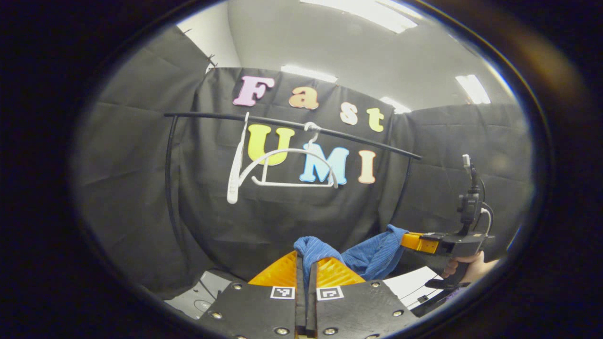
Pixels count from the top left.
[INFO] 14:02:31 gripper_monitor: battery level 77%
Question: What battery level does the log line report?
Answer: 77%

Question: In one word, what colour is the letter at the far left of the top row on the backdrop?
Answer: Pink

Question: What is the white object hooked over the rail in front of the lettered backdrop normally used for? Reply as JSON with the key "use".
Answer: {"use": "hanging clothes"}

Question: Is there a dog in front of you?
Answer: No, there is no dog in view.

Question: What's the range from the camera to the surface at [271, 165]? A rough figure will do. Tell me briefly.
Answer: About 1043mm.

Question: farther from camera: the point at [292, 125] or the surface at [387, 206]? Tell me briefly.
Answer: The more distant is the surface at [387, 206].

